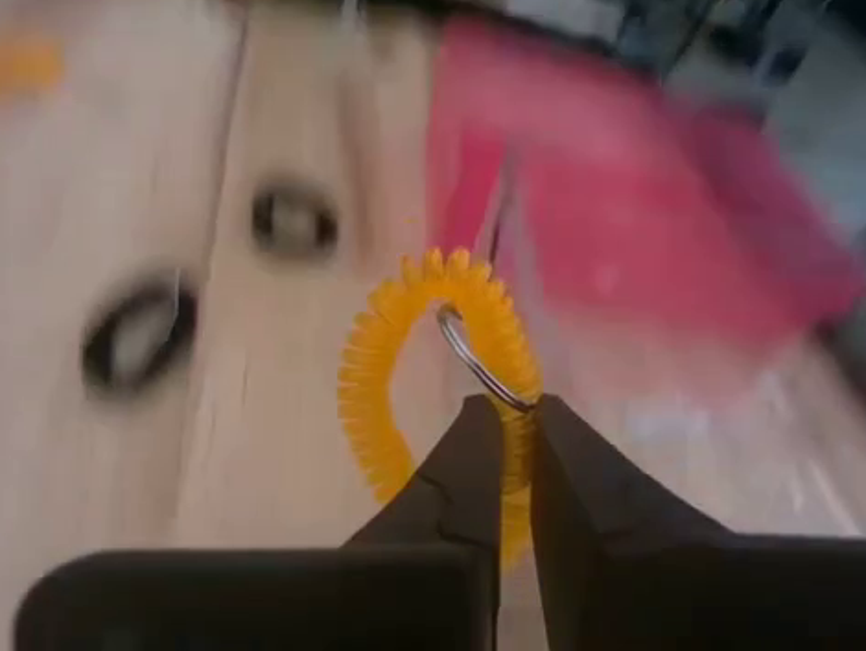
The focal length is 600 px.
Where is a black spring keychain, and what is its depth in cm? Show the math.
Location: (163, 299)
Edge pixels: (87, 382), (192, 293)
Size in pixels = sqrt((192 - 87)^2 + (382 - 293)^2) = 138 px
Physical size: about 5.7 cm
Depth = focal length * physical size / size in pixels = 600 * 5.7 / 138 = 24.8 cm
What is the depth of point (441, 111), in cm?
41.4
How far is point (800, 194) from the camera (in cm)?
39.8
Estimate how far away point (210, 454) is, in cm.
22.3
